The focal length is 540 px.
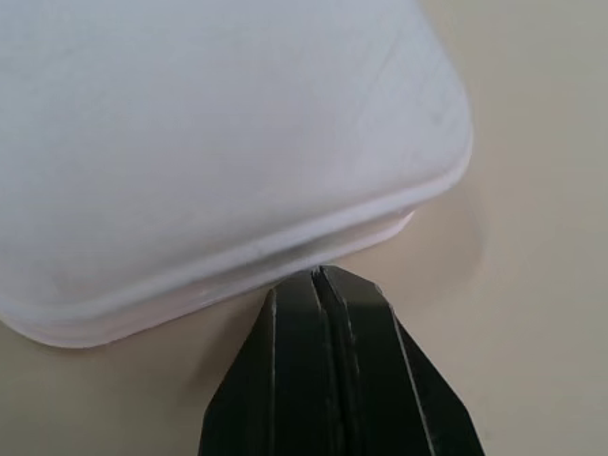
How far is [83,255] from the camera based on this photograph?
0.08 meters

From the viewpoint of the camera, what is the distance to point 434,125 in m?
0.10

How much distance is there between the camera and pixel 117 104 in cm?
8.6

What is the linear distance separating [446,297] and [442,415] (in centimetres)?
4.9

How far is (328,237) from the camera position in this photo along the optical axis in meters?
0.09

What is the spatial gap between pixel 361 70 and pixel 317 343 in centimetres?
5.3

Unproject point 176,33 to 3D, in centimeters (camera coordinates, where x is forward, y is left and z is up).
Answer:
(9.4, 2.2, 3.4)

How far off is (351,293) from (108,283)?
1.37 inches

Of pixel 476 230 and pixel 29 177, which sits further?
pixel 476 230

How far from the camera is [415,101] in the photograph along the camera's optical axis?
99 millimetres

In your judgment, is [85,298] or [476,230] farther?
[476,230]

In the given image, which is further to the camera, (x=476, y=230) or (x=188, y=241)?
(x=476, y=230)

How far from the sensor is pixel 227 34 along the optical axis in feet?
0.31

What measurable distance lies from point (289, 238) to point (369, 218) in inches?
0.61

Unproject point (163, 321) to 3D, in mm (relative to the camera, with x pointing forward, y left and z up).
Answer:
(87, 23, -16)

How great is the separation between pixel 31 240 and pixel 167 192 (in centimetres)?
2.1

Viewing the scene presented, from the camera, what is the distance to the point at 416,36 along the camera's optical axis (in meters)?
0.10

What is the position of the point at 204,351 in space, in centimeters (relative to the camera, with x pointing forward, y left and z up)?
(9.1, 1.7, -2.1)

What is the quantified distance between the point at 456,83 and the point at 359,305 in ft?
0.18

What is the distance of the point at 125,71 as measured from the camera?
0.291 feet

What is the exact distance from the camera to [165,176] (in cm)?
8.3
